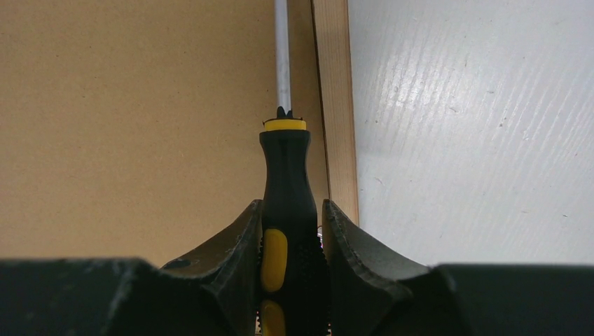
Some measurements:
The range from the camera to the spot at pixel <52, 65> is 17.4cm.
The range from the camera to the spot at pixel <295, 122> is 12.5cm.
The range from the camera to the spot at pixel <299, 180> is 12.3cm.
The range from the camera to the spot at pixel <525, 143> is 16.1cm.
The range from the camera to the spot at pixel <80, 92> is 17.8cm.
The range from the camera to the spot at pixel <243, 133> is 17.7cm.
